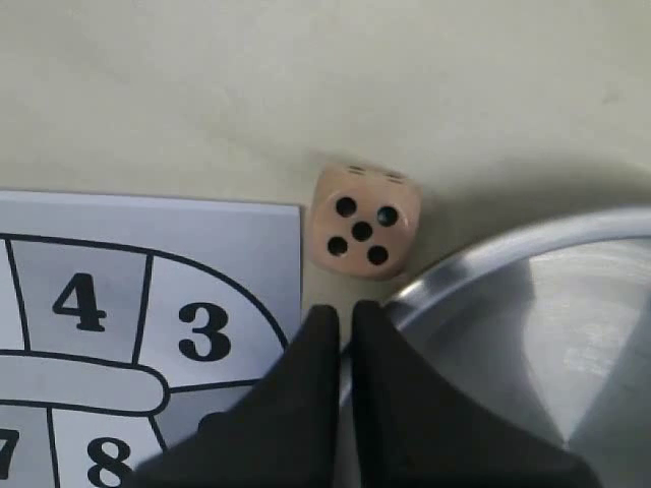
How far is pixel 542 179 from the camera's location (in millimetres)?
164

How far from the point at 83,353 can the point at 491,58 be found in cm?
17.2

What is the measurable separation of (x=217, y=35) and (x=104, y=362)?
122 mm

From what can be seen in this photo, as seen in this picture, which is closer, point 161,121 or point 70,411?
point 161,121

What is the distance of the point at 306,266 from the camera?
0.173 meters

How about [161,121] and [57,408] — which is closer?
[161,121]

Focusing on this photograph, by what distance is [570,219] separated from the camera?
0.125 metres

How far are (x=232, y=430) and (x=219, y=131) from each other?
11.8 centimetres

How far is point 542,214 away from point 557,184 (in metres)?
0.011

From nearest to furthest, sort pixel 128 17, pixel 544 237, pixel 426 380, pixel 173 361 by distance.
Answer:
pixel 426 380 → pixel 544 237 → pixel 128 17 → pixel 173 361

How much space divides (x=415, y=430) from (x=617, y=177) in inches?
5.32

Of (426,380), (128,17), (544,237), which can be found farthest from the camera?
(128,17)

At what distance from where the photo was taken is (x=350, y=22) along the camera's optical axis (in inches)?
6.22

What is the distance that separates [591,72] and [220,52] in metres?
0.117

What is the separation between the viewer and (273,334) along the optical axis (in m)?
0.180

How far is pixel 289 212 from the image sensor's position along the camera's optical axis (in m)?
0.171

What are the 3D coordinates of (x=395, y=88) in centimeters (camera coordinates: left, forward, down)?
(-2.3, 16.1, -4.4)

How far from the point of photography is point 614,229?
0.412ft

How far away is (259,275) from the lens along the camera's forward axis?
0.574 feet

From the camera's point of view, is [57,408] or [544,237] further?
[57,408]

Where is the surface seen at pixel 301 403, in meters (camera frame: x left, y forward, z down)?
(0.003, 0.073, 0.026)

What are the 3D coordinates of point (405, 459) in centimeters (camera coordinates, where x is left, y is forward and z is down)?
(-0.9, 5.6, 2.6)

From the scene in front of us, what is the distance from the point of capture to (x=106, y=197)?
0.560 feet
